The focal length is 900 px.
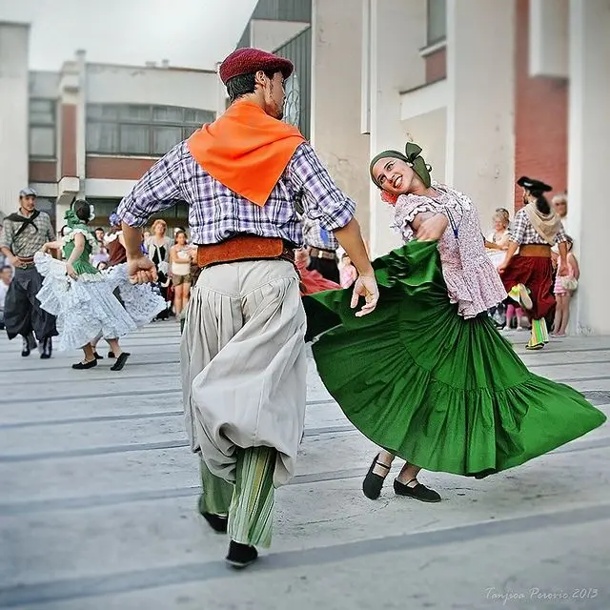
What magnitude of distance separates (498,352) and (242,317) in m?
1.07

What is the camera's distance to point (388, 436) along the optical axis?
118 inches

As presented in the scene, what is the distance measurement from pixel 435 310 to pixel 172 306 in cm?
1109

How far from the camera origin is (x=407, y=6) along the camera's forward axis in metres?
5.33

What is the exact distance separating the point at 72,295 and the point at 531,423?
475 cm

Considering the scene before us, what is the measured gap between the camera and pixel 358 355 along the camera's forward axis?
3.10m

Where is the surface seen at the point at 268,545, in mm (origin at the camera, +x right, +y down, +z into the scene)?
(-101, 663, 2475)

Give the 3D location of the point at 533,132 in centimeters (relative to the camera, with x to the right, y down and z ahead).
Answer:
(66, -50, 261)

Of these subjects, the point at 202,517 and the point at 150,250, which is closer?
the point at 202,517

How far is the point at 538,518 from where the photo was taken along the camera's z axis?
9.36ft

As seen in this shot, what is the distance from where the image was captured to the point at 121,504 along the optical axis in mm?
3100

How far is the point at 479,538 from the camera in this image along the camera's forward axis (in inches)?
105

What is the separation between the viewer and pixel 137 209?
2740 mm

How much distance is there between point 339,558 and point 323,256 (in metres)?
6.44

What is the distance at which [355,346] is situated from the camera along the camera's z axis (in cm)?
311

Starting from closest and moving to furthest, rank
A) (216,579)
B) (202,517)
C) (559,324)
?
1. (216,579)
2. (202,517)
3. (559,324)

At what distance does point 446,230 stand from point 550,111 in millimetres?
760

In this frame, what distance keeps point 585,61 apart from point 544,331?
5.57 meters

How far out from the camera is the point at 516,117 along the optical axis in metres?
2.58

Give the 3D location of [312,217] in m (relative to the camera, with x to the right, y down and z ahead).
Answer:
(0.02, -0.25, 2.61)

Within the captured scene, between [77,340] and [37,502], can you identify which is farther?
[77,340]

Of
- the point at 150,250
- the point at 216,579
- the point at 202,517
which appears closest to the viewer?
the point at 216,579

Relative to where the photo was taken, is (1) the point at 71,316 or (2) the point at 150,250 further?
(2) the point at 150,250
